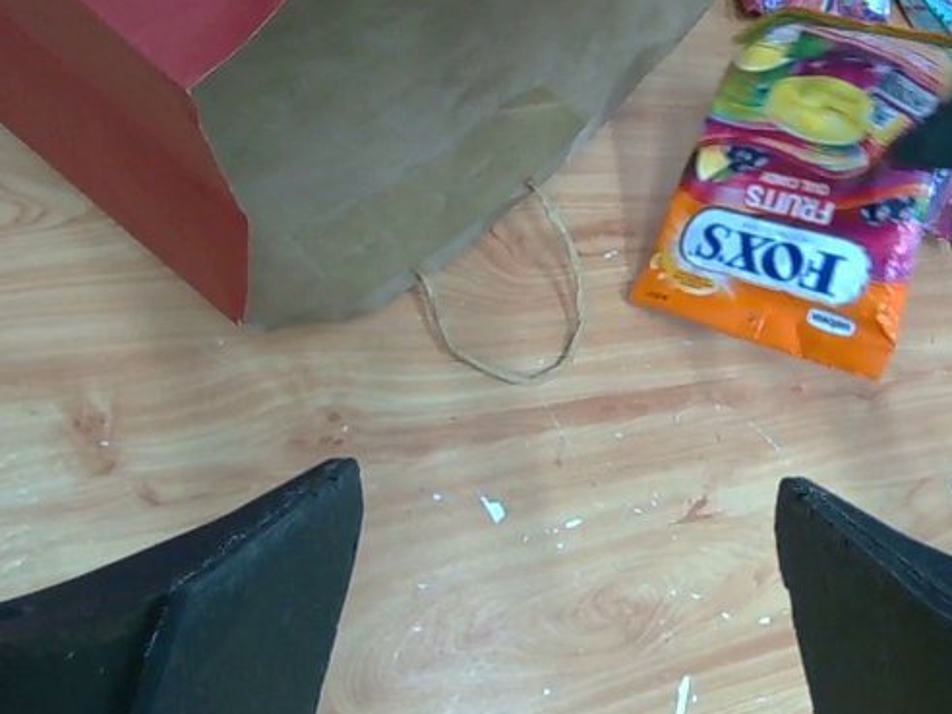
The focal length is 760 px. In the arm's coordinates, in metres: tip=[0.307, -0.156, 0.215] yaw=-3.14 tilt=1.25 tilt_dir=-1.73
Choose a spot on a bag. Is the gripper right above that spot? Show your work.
Bag: pixel (306, 105)
Where the gripper would land: (360, 575)
Offset right in the image: about -0.054 m
Offset up in the image: about 0.216 m
Image right, in the arm's axes = (cos(yaw), sin(yaw)) = (cos(-3.14), sin(-3.14)) = (-1.000, -0.002)
Image up, in the arm's axes = (-sin(yaw), cos(yaw)) = (0.002, -1.000)
Move = offset right * image right + offset up * image up = -0.054 * (-1.000, -0.002) + 0.216 * (0.002, -1.000) = (0.054, -0.216) m
New position = tip + move = (0.307, -0.156) + (0.054, -0.216) = (0.361, -0.372) m
Distance to move = sqrt(0.054^2 + (-0.216)^2) = 0.223 m
Lined up (within 0.02 m)? 0.223 >= 0.02, so no
